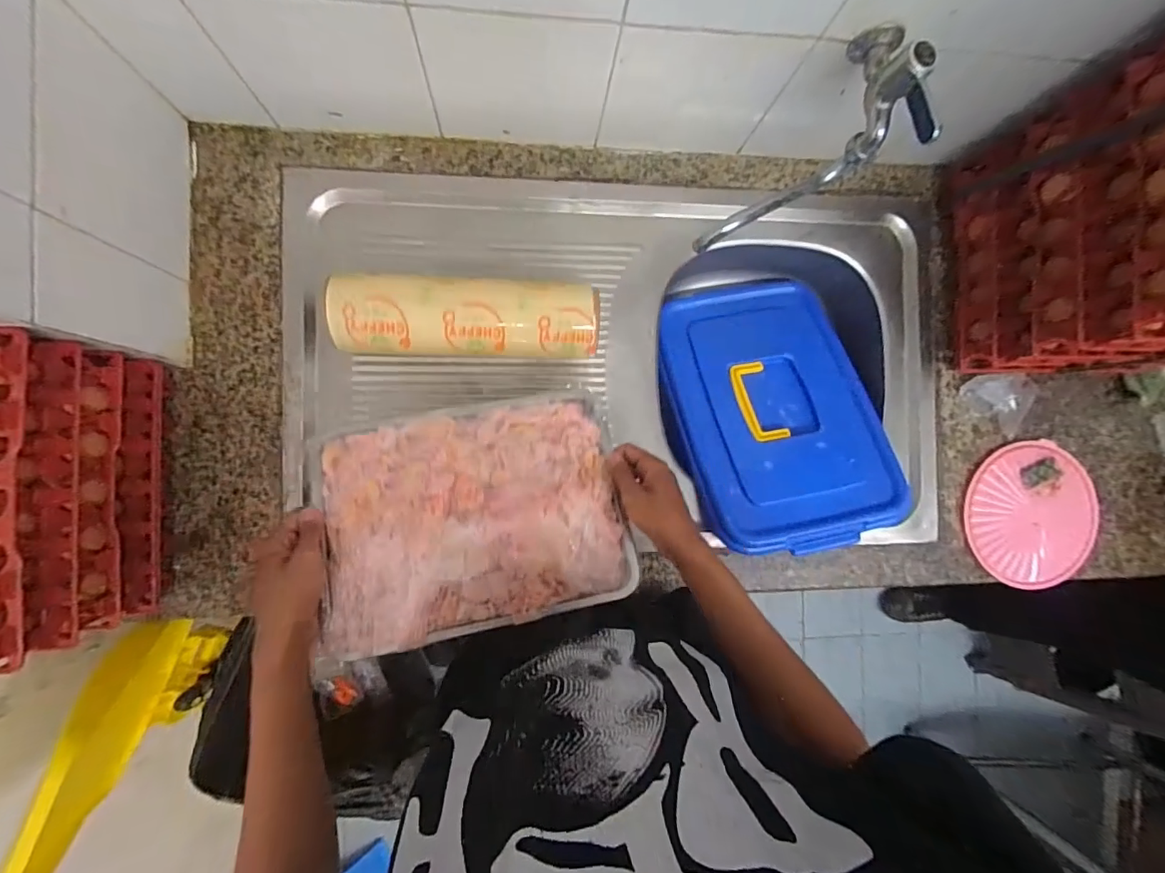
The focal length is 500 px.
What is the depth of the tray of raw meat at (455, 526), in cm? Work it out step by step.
Edge pixels: (319, 648), (638, 570)
Real span ≈ 34.4 cm
Span in the image = √((638 − 319)² + (648 − 570)²) = 328 px
Depth = focal length × real span / span in the image = 500 × 34.4 / 328 = 52.4 cm
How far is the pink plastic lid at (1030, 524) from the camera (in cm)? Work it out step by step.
Edge pixels: (1030, 439), (1030, 590)
Real span ≈ 21.9 cm
Span in the image = 590 − 439 = 151 px
Depth = focal length × real span / span in the image = 500 × 21.9 / 151 = 72.5 cm
